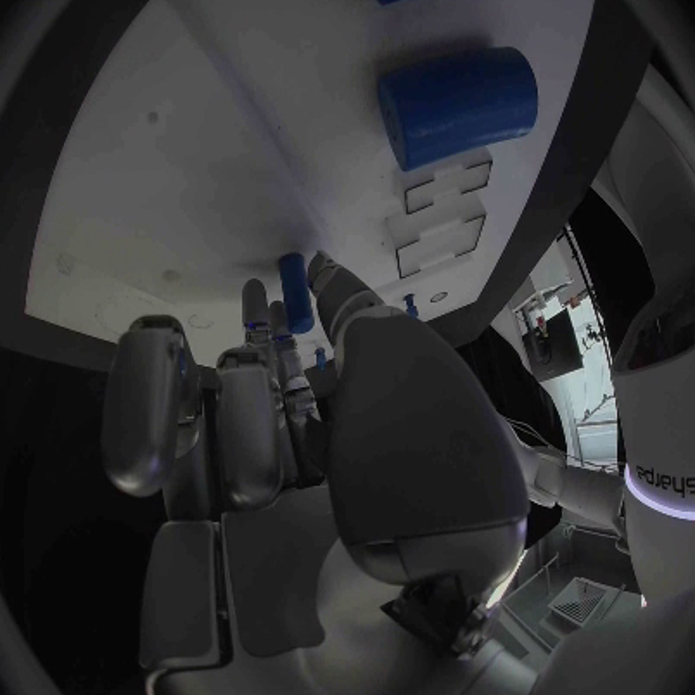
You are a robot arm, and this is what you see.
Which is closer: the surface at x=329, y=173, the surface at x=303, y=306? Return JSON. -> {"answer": "surface at x=329, y=173"}
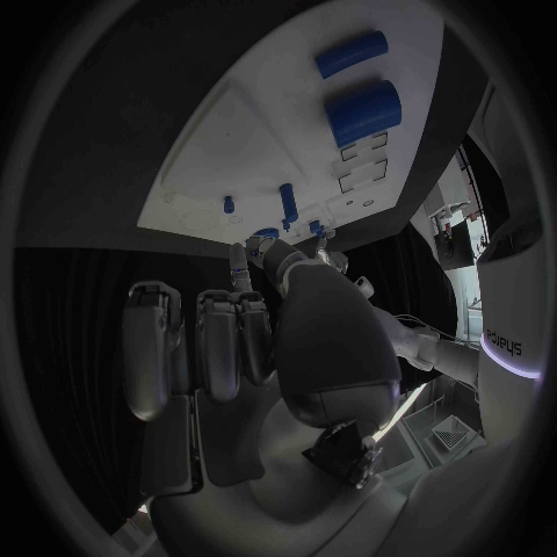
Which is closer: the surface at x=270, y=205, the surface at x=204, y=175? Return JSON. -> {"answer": "surface at x=204, y=175"}
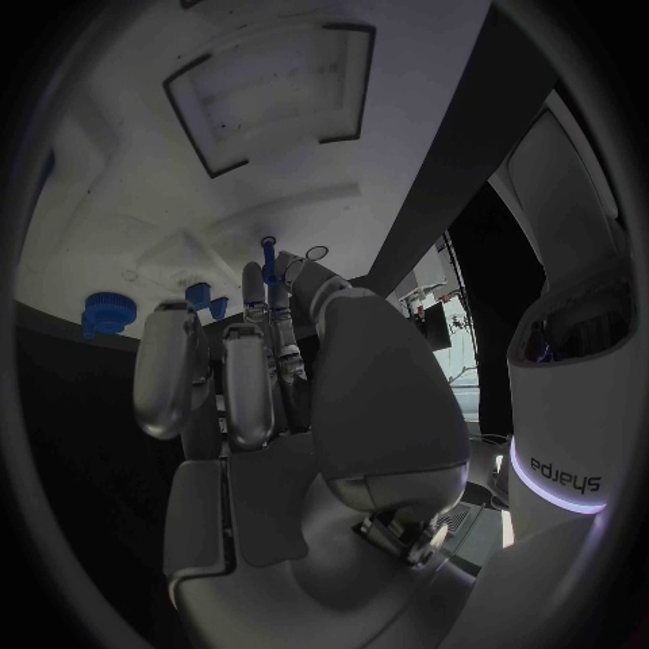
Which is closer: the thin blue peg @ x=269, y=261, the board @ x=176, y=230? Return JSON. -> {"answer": "board"}
